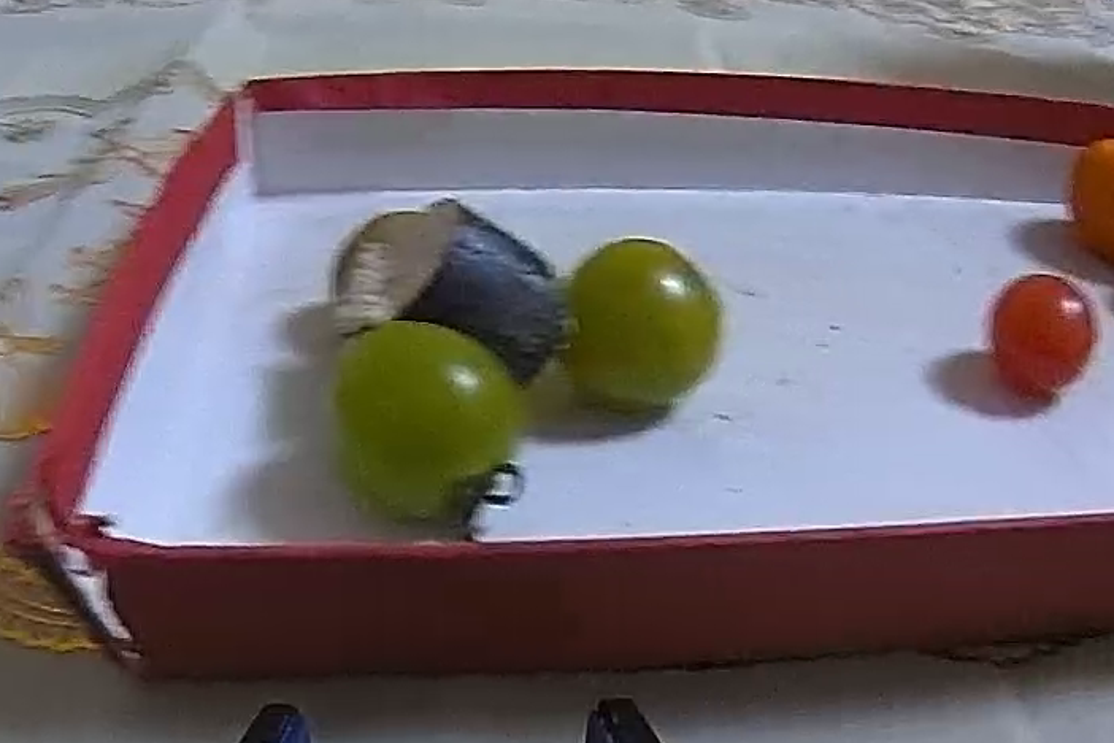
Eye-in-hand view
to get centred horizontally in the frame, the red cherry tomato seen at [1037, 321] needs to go left.
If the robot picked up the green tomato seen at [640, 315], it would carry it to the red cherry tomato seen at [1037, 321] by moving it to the right in the frame.
